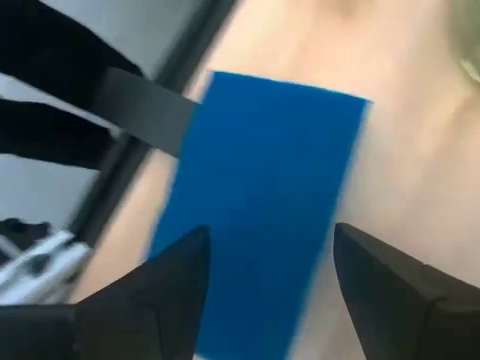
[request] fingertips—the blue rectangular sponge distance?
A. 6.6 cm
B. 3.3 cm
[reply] B
